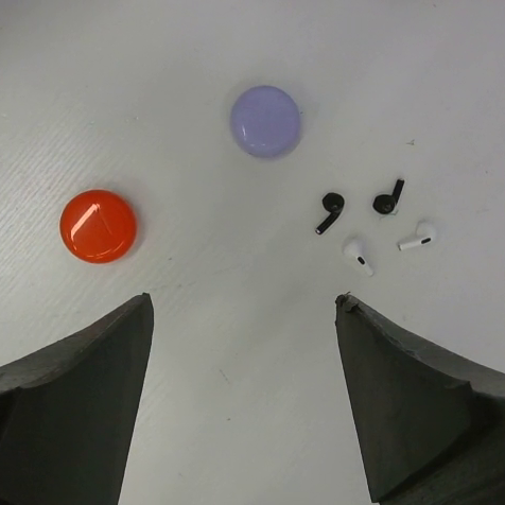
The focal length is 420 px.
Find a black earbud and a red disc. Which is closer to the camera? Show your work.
Black earbud: at (332, 202), depth ≈ 30.8 cm
Red disc: at (99, 225), depth ≈ 27.0 cm
Comparison: 27.0 < 30.8
Answer: red disc
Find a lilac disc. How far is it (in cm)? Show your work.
Pixel: (264, 116)
Edges: (265, 86), (265, 157)
Span in pixels = 157 − 86 = 71 px
Actual span ≈ 4.8 cm
Distance = focal length × actual span / span in pixels = 420 × 4.8 / 71 = 28.4 cm
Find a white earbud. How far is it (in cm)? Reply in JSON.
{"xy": [427, 233], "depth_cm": 32.3}
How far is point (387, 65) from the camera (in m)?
0.32
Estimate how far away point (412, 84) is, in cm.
31.9
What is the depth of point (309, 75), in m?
0.30
